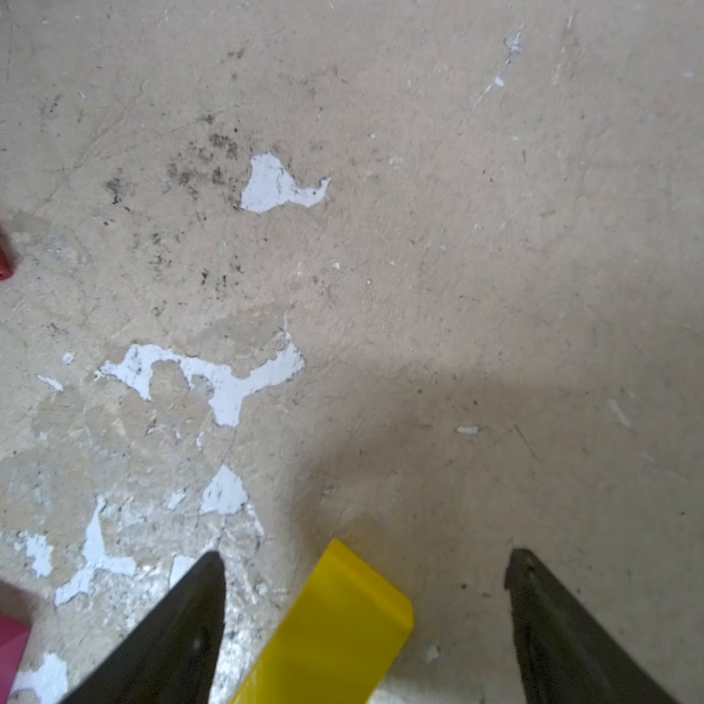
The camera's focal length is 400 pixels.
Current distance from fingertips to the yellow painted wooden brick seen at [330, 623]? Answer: Approximately 2.0 cm.
